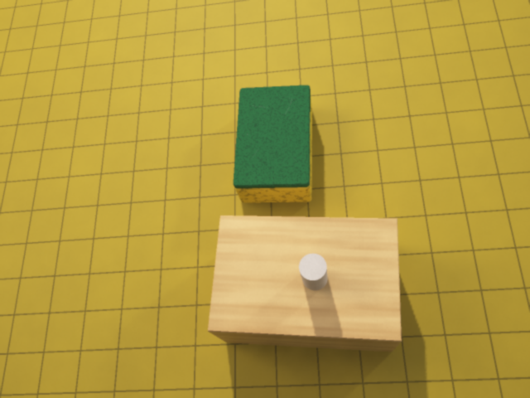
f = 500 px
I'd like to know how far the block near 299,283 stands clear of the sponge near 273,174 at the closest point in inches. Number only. 1.3
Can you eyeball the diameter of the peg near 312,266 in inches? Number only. 0.7
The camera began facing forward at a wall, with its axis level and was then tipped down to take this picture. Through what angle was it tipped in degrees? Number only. 66
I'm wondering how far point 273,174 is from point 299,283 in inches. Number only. 3.9
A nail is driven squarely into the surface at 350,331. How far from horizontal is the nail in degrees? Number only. 90
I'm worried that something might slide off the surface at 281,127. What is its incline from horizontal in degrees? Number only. 0
